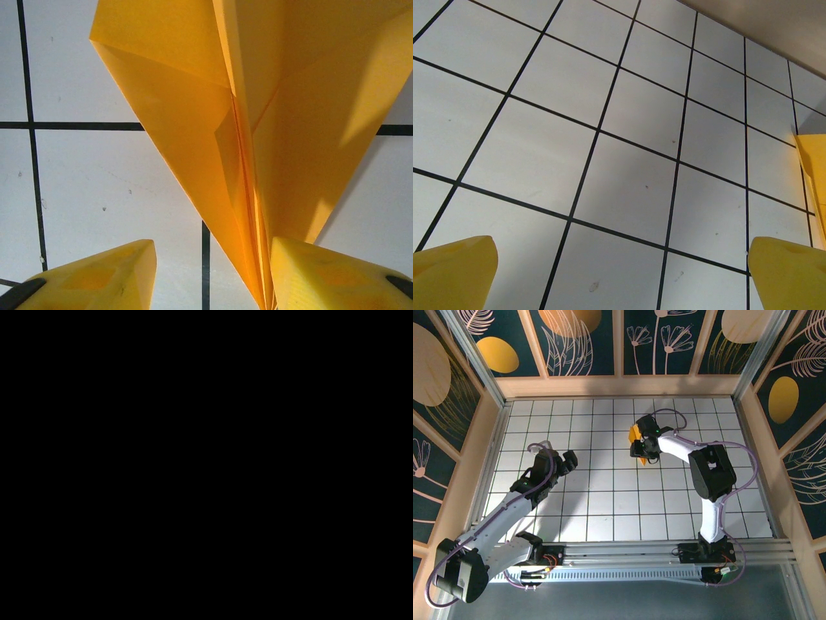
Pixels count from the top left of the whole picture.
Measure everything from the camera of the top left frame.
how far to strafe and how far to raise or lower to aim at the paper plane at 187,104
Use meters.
Needs 0.009 m to the left and 0.047 m up to point at the paper plane at 187,104.
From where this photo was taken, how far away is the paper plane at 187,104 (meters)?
The paper plane at 187,104 sits about 0.099 m away.
